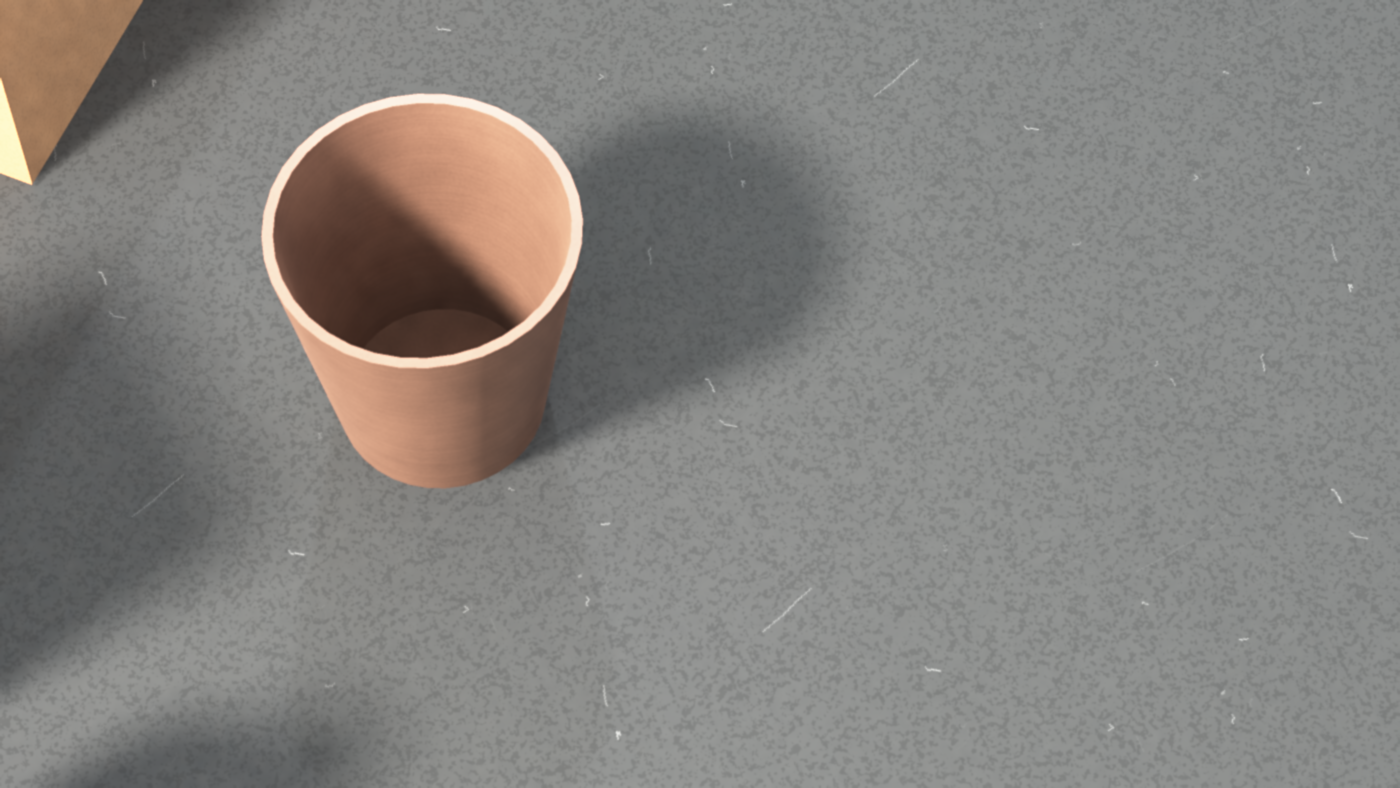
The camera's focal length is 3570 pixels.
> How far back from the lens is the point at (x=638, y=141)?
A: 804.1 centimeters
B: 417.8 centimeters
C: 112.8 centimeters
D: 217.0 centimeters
C
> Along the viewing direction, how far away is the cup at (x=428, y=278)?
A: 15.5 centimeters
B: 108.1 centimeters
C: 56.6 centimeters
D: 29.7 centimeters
B
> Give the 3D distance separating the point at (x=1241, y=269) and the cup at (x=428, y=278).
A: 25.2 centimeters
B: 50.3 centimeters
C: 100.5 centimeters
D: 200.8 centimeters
A
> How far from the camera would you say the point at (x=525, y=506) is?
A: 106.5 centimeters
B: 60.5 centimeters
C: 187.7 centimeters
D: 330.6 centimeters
A
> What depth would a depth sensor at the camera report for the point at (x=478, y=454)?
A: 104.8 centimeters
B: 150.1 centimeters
A
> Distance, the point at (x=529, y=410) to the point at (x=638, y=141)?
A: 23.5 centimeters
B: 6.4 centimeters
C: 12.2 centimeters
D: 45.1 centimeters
C
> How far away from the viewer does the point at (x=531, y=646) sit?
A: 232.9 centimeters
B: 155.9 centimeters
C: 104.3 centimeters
C
